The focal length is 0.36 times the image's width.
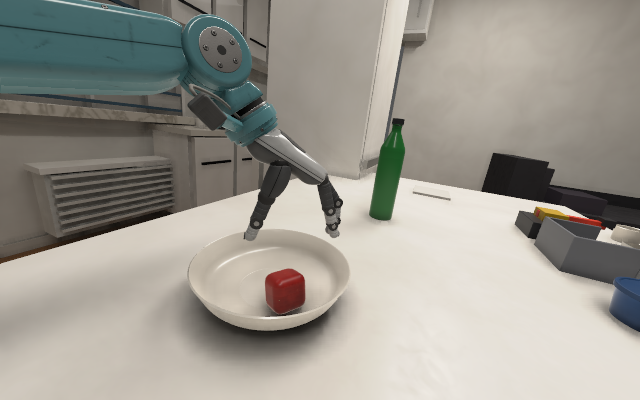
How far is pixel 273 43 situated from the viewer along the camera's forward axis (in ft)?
4.527

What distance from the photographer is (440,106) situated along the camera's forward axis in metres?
3.140

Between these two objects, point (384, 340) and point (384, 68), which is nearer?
point (384, 340)

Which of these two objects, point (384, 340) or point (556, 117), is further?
point (556, 117)

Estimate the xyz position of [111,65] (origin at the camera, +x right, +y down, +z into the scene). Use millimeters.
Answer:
(-163, -105, 191)

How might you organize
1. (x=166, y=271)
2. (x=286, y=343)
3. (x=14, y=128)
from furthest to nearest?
(x=14, y=128), (x=166, y=271), (x=286, y=343)

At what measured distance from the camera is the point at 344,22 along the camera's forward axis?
1205 millimetres

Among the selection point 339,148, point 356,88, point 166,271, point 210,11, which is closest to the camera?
point 166,271

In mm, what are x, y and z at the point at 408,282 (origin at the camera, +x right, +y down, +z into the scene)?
(168, 156, 462)

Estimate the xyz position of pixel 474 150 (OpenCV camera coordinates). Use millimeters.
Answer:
(1962, -628, 3094)

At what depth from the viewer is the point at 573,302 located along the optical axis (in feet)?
1.503

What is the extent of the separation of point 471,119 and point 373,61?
248.1cm

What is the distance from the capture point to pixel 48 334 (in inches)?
11.09

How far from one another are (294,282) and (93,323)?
0.824ft

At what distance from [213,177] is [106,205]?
2.736 feet

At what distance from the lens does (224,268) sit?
1.346 ft

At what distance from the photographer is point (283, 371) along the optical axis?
0.886ft

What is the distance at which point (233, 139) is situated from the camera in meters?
0.278

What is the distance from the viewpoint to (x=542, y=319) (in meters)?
0.402

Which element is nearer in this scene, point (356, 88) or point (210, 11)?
point (356, 88)

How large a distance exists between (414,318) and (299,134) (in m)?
1.237

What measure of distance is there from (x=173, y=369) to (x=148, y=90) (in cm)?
28.6

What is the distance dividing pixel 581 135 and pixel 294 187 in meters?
3.438
